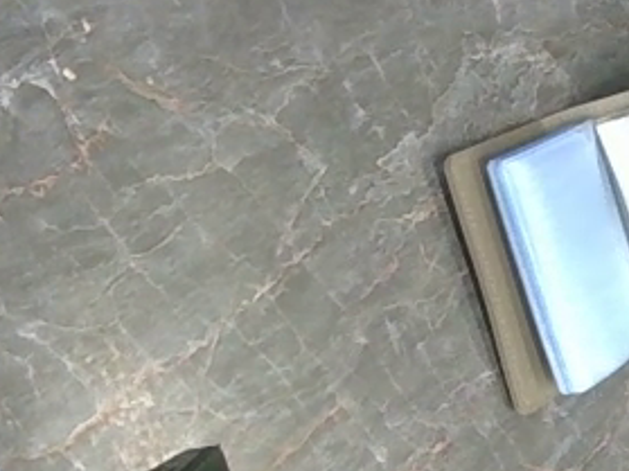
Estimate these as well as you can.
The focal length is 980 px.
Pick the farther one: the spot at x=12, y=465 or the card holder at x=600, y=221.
The card holder at x=600, y=221.
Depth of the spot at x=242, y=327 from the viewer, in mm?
327 millimetres.
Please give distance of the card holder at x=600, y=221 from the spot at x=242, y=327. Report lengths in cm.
14.9 centimetres.
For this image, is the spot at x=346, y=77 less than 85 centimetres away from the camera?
Yes.
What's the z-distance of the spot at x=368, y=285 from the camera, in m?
0.350 metres.
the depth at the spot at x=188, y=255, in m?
0.322 metres.
